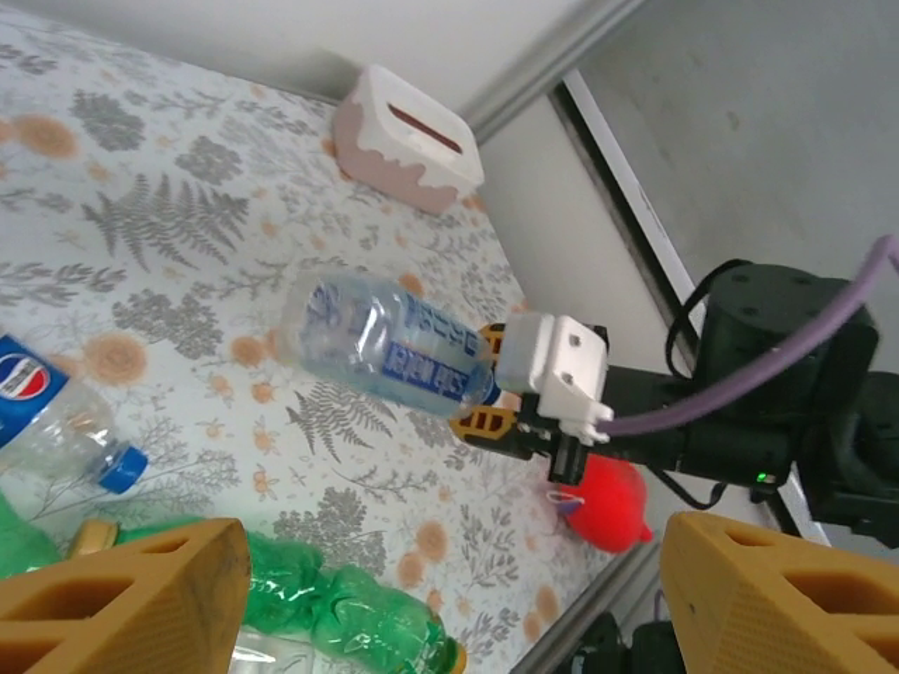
Which is horizontally closer to the left edge of the image, the green bottle located at [360, 621] or the blue cap located at [120, 478]?
the blue cap

Where should a highlight box go to cover the blue cap located at [120, 478], right or left?
left

